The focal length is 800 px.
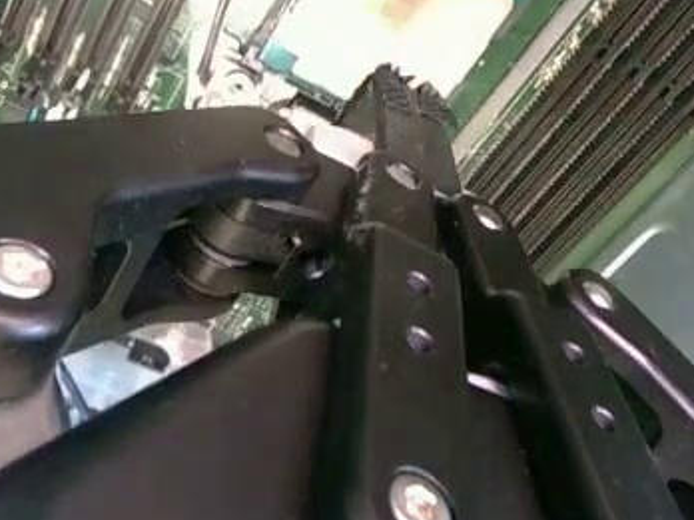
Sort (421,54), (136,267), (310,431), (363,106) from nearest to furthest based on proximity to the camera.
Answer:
(310,431) < (136,267) < (363,106) < (421,54)

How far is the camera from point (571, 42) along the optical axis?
18.7 centimetres

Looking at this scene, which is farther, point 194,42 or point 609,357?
point 194,42

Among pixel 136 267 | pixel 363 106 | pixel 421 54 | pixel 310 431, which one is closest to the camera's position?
pixel 310 431

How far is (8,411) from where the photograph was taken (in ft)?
0.226

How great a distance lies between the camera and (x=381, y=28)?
0.581 feet

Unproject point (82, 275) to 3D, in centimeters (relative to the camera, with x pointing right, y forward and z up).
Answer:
(-2.4, 7.4, -0.1)

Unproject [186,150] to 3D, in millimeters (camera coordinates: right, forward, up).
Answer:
(-20, 99, 14)

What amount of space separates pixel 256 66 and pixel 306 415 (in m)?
0.129

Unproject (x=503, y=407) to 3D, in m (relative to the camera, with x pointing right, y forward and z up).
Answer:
(0.018, 0.093, -0.017)

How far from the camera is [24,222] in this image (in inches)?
2.92

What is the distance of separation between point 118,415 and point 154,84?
0.144 metres

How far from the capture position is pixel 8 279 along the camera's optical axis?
6.8cm

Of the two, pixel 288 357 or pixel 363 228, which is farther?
pixel 363 228

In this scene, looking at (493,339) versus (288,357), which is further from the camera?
(493,339)

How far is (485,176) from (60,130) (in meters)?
0.141

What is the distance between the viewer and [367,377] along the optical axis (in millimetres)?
75

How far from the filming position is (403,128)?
143mm

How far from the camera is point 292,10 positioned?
0.575 feet

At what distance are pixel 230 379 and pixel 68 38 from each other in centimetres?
13.9

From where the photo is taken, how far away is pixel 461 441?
7.4 centimetres
